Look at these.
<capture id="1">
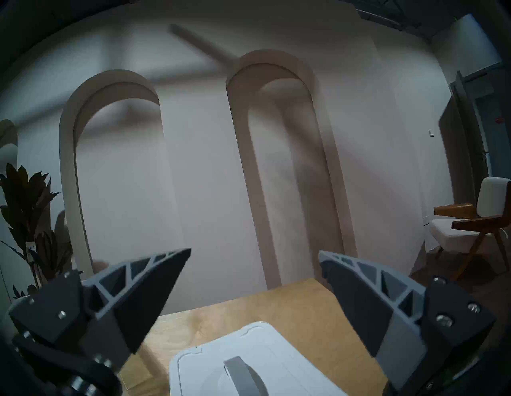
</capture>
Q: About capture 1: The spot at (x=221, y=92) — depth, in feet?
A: 4.6
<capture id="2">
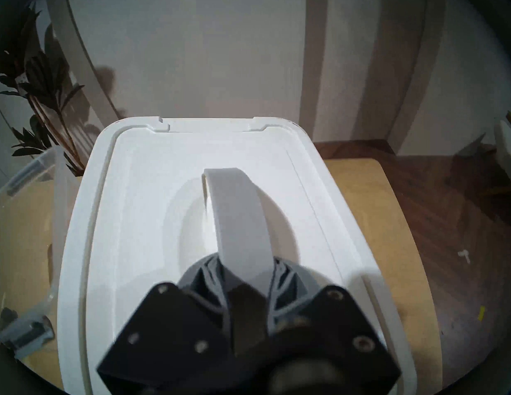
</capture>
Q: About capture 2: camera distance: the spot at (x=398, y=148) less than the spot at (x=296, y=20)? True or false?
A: False
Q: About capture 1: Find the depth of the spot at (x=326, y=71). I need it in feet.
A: 5.2
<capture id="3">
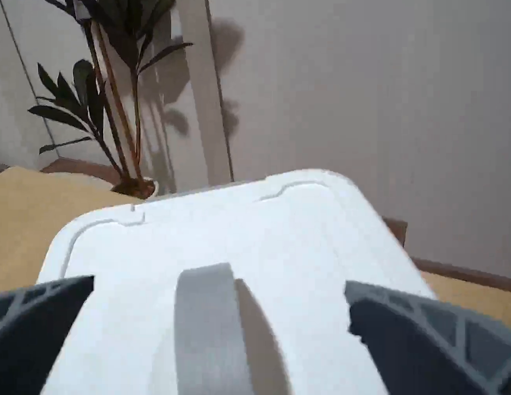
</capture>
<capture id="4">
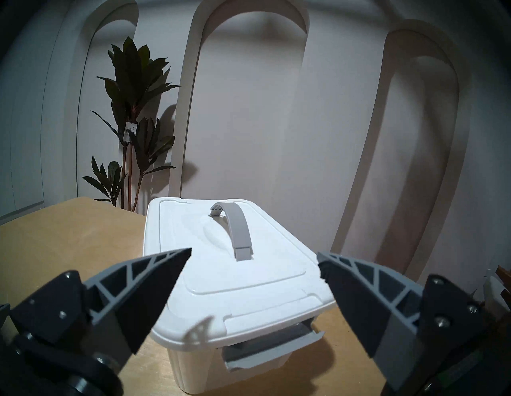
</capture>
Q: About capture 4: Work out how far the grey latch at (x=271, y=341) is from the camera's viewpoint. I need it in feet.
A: 0.5
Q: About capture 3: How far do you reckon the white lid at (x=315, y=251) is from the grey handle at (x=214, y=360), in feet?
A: 0.4
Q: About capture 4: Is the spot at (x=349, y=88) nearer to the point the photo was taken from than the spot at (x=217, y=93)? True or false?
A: True
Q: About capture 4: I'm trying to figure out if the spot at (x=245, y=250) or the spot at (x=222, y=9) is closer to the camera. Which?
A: spot at (x=245, y=250)
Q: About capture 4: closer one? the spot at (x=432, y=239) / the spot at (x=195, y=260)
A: spot at (x=195, y=260)
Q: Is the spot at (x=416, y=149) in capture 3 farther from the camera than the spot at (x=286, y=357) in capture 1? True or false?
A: True
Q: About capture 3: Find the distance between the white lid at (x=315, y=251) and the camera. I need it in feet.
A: 0.7
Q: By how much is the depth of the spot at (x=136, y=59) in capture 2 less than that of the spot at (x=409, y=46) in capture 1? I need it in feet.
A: 3.6
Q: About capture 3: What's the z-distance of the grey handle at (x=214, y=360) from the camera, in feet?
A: 0.4
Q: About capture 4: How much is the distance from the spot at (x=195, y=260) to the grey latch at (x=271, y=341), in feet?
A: 0.4
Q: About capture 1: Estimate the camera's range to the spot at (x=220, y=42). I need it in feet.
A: 4.6
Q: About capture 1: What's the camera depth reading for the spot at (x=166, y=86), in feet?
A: 4.3
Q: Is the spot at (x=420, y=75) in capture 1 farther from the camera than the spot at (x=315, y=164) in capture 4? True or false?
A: True
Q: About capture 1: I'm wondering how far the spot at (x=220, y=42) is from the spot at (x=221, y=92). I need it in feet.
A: 1.5
